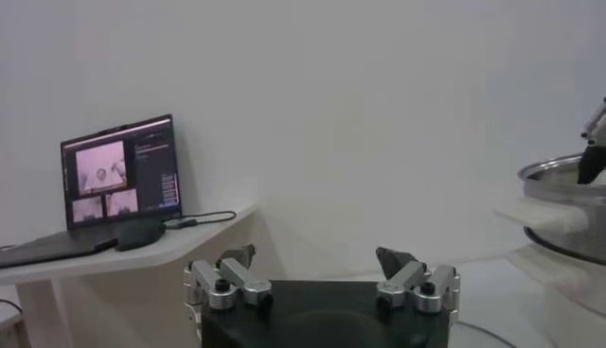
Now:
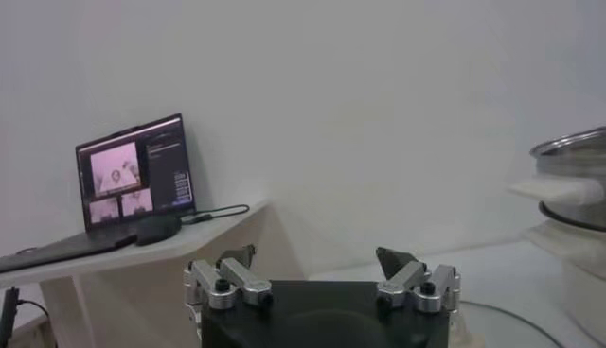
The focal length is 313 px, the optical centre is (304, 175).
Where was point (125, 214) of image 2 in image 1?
[109, 214]
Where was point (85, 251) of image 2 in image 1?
[64, 253]
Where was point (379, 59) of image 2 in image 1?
[373, 70]
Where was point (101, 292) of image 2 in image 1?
[81, 293]
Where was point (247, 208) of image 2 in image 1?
[234, 215]
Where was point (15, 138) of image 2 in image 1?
out of view
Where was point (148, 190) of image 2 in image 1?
[134, 191]
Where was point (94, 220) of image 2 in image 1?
[76, 219]
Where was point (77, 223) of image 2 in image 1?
[58, 222]
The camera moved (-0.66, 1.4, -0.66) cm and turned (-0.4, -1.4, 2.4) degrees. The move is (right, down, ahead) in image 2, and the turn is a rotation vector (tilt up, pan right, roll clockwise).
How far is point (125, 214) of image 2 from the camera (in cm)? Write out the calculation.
Same point in image 1: (109, 214)
Lens distortion: small
Without the rotation = (109, 214) rotated by (0.4, 1.4, -2.4) degrees = (121, 219)
Parallax in y = 219 - 214 = 5 px, too small to triangulate
Depth ≈ 82.0 cm
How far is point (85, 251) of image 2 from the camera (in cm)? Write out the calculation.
Same point in image 1: (64, 253)
Lens distortion: small
Without the rotation = (64, 253) rotated by (0.4, 1.4, -2.4) degrees = (80, 259)
Parallax in y = 259 - 251 = 8 px, too small to triangulate
Depth ≈ 54.7 cm
